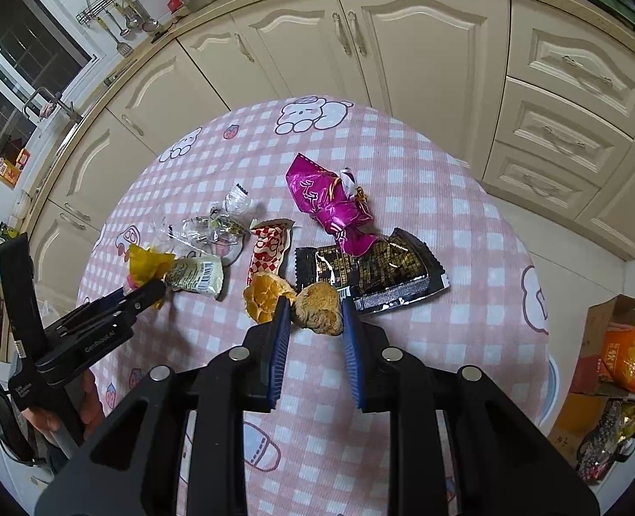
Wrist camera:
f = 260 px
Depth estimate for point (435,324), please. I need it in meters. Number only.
0.143
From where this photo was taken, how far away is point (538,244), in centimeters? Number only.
70.7
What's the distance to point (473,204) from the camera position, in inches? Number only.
6.2
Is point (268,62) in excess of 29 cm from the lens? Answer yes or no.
Yes
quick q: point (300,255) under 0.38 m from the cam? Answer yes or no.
Yes
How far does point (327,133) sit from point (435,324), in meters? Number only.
0.183
